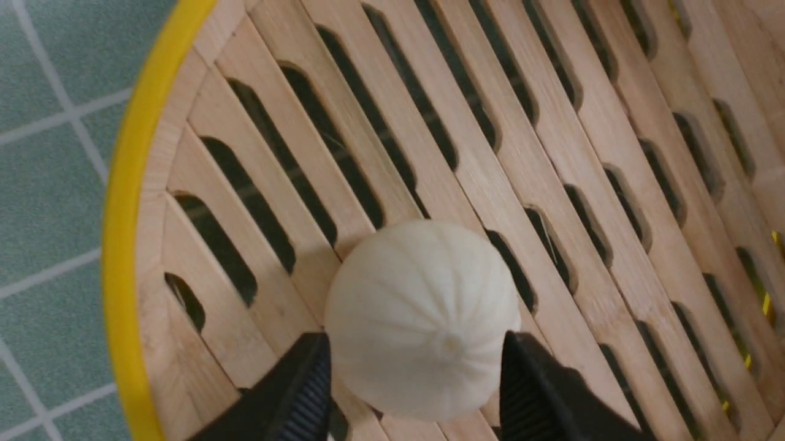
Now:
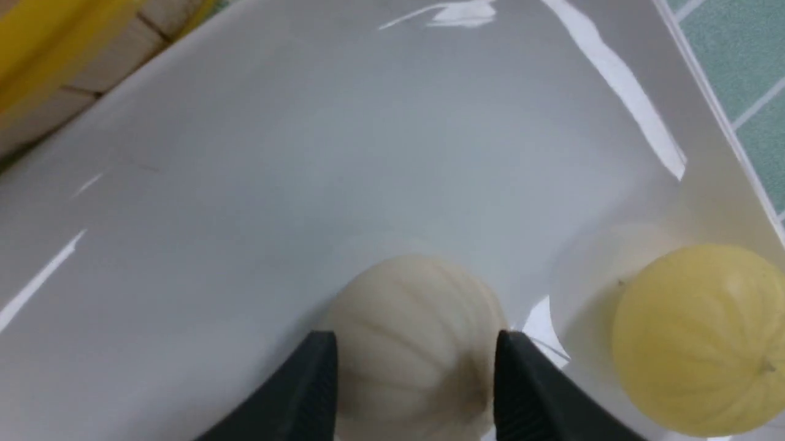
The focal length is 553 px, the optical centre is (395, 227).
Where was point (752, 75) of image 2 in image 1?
out of view
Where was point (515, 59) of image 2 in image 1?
out of view
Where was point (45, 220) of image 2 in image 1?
out of view
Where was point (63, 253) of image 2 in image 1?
out of view
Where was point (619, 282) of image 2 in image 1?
out of view
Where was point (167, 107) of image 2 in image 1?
out of view
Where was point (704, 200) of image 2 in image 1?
out of view
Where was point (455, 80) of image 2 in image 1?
out of view
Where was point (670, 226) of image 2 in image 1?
out of view
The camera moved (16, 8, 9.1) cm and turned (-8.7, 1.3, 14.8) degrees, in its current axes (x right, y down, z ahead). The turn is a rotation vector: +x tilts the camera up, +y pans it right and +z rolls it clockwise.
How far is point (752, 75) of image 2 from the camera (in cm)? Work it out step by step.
Match in image 1: out of view, so can't triangulate
Estimated depth ≈ 17.9 cm
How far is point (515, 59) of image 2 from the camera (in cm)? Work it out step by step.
Match in image 1: out of view, so can't triangulate
Estimated depth ≈ 15.6 cm
